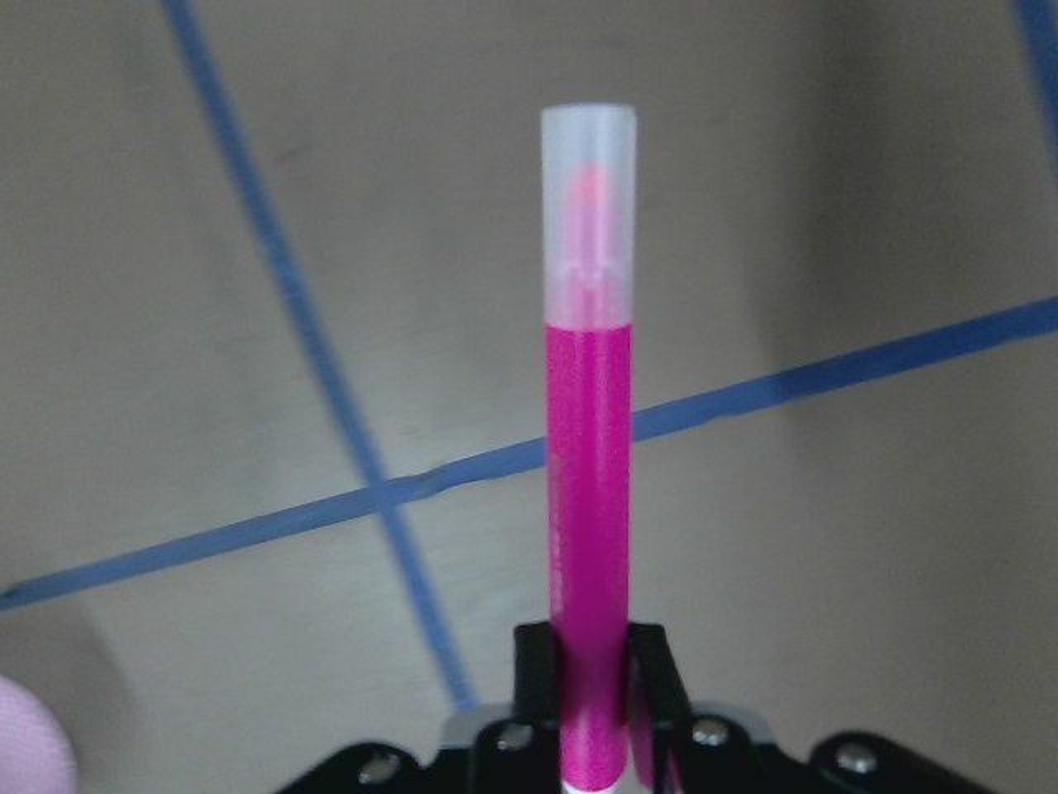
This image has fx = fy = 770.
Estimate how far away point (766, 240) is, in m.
0.229
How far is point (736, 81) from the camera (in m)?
0.221
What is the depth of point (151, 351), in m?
0.281
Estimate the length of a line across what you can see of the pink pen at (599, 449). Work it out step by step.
True size ≈ 1.4 cm
Opposite edges: (548, 449), (629, 449)
Size in pixels = 629 − 548 = 81 px
